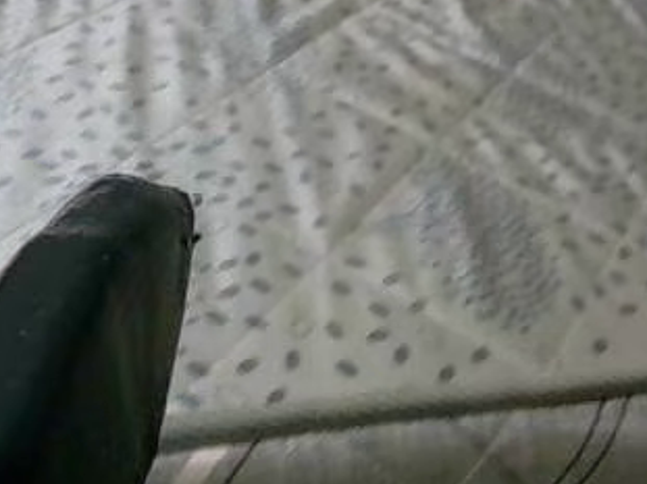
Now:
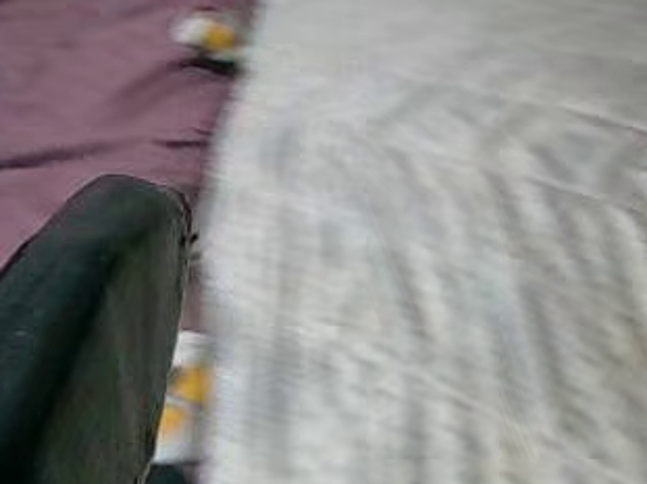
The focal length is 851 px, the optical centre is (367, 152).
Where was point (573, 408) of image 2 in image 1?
out of view
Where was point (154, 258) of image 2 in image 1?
on the gripper
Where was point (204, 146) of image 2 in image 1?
out of view
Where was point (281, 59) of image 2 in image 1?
out of view
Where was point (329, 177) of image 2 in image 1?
out of view
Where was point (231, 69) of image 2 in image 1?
out of view
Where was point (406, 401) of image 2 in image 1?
out of view
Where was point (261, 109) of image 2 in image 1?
out of view
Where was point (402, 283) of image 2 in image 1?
out of view
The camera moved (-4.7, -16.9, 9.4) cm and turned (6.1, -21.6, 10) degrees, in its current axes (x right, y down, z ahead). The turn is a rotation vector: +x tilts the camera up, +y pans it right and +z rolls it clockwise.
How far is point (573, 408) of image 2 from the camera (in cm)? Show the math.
In image 1: out of view, so can't triangulate
Depth by eye ≈ 42.3 cm
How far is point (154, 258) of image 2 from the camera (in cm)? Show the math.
In image 1: it moves with the camera, so can't triangulate
Depth by eye ≈ 8.8 cm
